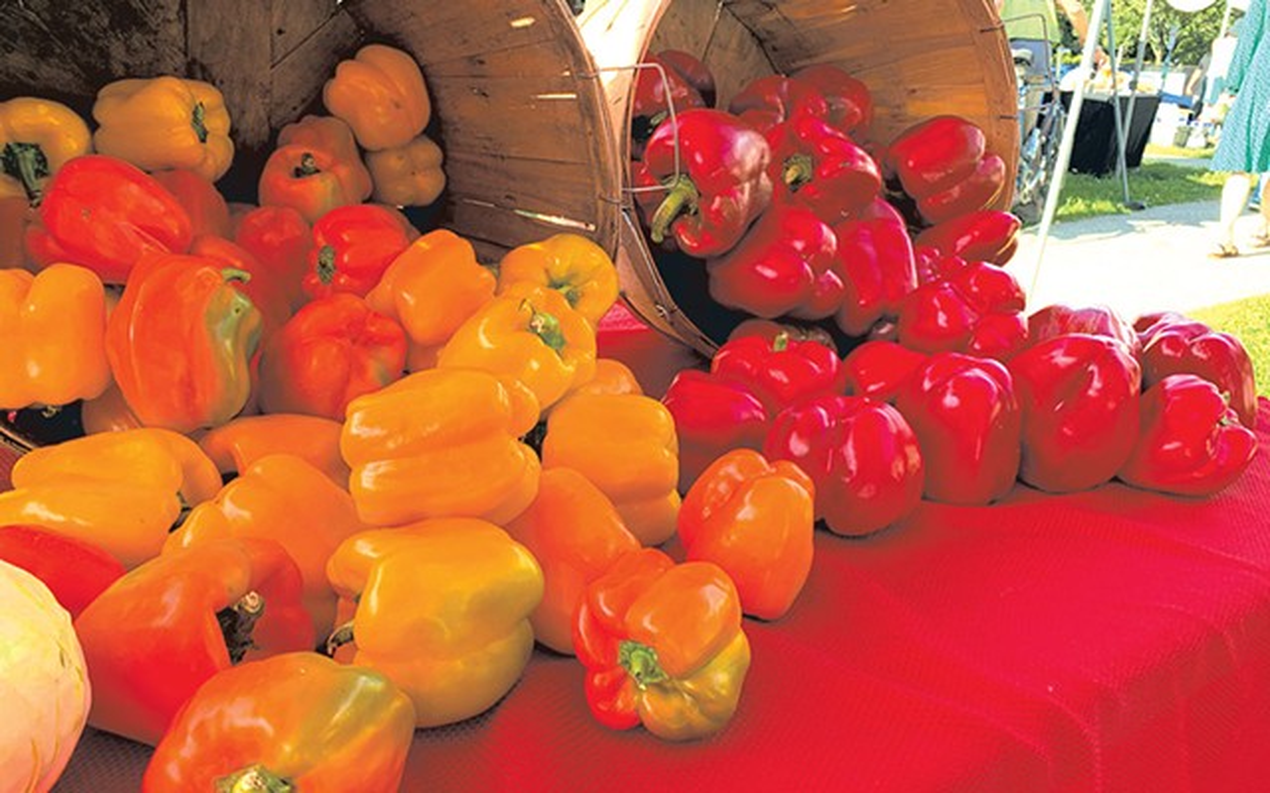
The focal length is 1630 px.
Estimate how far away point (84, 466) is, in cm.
74.2
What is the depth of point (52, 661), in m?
0.584
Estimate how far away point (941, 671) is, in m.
0.734
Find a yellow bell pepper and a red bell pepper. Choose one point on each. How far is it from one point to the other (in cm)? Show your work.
Yellow bell pepper: pixel (439, 611), depth ~ 66.7 cm
Red bell pepper: pixel (187, 629), depth ~ 63.9 cm
Gap across the image ~ 9.6 cm
Depth gap = 66.7 - 63.9 = 2.8 cm
Straight-line distance = sqrt(gap across the image**2 + depth gap**2) = sqrt(9.6**2 + 2.8**2) = 10.0 cm
